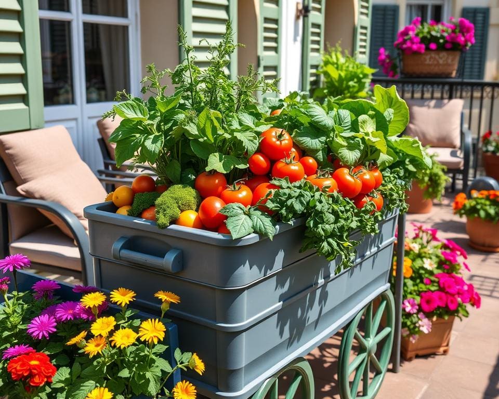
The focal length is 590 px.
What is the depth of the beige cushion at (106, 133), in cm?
385.9
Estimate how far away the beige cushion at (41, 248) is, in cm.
280.5
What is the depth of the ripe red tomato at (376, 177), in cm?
196.6
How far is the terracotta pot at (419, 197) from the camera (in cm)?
620.3
